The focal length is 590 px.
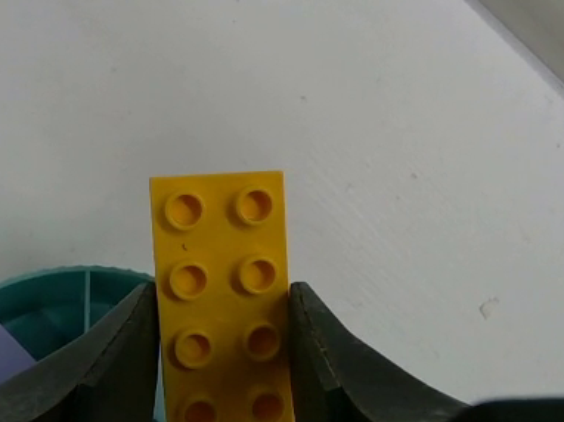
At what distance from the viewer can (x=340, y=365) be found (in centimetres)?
9.1

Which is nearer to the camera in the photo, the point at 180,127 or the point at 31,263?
the point at 31,263

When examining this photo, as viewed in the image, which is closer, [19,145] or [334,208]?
[19,145]

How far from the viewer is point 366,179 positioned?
366 mm

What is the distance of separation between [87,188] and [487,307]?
0.821 ft

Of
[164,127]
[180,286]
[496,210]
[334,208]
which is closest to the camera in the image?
[180,286]

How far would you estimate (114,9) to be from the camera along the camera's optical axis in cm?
34.2

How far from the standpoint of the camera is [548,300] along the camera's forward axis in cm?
38.6

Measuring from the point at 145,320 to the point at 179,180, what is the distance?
0.107 ft

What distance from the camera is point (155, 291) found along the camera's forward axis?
135 millimetres

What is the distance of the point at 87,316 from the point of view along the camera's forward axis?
0.611ft

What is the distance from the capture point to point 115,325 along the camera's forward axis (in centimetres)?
11.1

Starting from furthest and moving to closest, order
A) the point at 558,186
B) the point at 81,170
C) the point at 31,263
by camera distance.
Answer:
the point at 558,186 → the point at 81,170 → the point at 31,263

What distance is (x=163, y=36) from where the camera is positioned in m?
0.347

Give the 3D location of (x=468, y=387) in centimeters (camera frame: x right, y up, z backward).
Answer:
(11.0, -10.4, -34.7)

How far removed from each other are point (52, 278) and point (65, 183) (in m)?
0.113

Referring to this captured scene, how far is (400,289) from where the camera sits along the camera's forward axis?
35.1 centimetres

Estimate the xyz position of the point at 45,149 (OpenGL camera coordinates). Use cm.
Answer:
(-12.6, 3.3, -30.3)

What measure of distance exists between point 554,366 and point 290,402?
29.4 cm

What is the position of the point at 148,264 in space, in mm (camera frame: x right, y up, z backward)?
(-71, -28, -304)

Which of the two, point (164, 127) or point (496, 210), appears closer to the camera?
point (164, 127)

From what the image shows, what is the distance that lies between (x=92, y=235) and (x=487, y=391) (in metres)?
0.246
